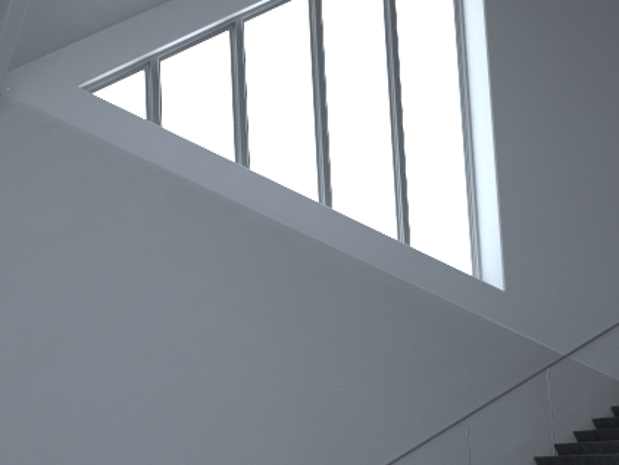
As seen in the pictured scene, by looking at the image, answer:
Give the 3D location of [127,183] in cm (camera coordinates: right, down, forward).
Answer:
(-226, -61, 1608)

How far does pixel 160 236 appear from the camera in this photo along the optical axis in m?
16.2

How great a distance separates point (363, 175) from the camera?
61.2ft

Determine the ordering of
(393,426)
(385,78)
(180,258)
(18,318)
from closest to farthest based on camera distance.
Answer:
(18,318)
(180,258)
(393,426)
(385,78)

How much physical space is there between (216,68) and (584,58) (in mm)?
6080

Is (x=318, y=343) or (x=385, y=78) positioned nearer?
(x=318, y=343)

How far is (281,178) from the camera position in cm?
1795

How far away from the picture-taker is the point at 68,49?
16.0m

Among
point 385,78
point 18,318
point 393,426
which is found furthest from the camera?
point 385,78

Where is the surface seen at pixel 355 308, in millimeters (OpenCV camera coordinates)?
(603, 1014, 17460)

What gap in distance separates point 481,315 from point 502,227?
1.37m

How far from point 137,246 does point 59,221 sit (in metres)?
1.04

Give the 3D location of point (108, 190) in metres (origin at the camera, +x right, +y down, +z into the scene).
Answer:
(-2.48, -0.51, 15.93)

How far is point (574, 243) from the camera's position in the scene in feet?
64.4

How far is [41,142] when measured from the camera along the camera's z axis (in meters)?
15.6

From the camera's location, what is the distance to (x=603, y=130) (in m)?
20.3

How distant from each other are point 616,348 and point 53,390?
8.85 metres

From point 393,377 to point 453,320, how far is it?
132 cm

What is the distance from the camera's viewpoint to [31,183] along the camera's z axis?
15.4m

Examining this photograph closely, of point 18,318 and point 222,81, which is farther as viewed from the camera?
point 222,81

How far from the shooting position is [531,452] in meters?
18.5

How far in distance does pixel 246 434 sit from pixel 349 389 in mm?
1654

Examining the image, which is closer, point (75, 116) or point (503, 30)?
point (75, 116)
